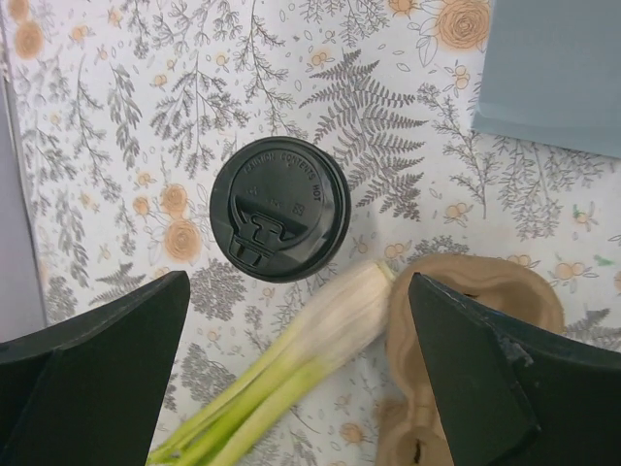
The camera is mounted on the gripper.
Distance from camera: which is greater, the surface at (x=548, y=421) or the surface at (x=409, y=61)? the surface at (x=409, y=61)
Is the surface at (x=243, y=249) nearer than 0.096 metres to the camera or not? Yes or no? no
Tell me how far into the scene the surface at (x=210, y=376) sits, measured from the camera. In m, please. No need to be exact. 0.37 metres
